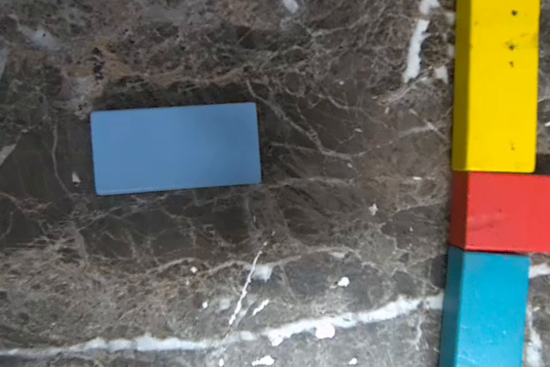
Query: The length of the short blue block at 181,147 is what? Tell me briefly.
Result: Estimated 60 mm.
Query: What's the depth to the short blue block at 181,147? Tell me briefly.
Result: Approximately 162 mm.
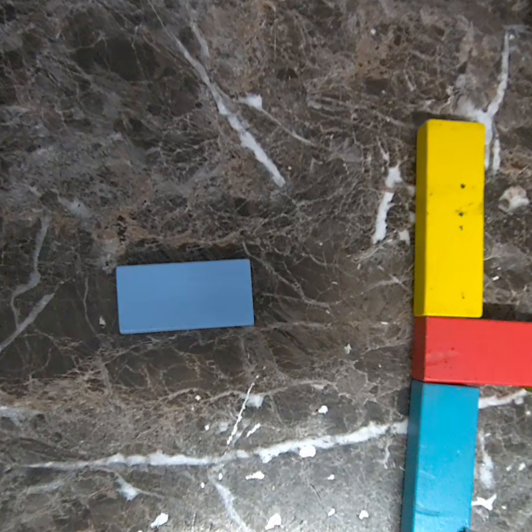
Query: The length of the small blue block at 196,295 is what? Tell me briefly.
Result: Estimated 60 mm.
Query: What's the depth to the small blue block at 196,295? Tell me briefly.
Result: Approximately 185 mm.
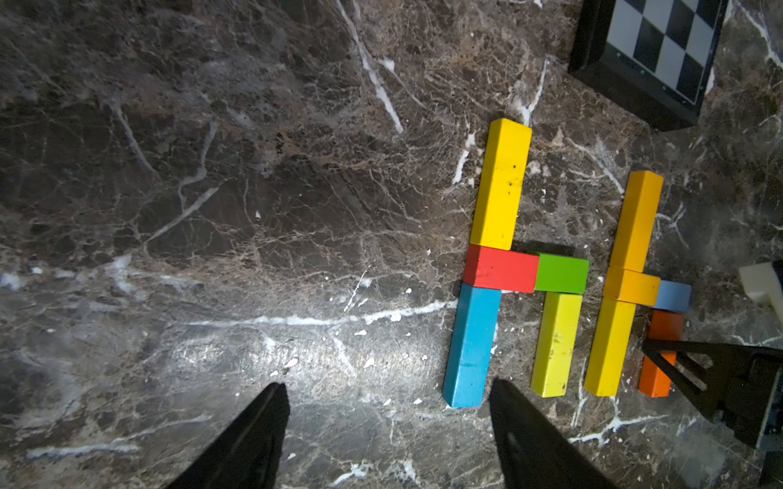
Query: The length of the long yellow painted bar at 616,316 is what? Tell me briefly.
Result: Estimated 91 mm.
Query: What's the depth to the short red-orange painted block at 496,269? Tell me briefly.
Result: Approximately 211 mm.
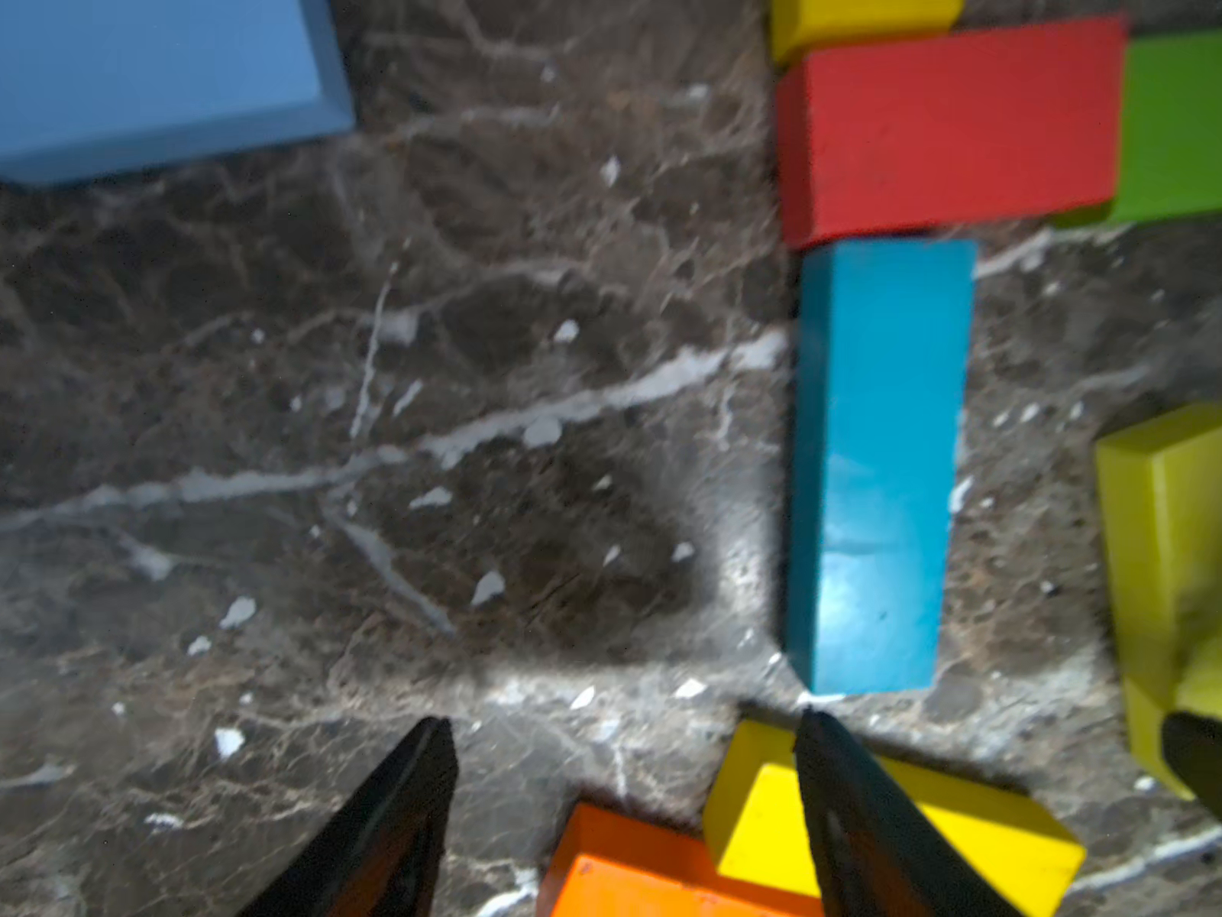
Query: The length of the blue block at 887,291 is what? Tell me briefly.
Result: Estimated 87 mm.
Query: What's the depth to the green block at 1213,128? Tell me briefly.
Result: Approximately 97 mm.
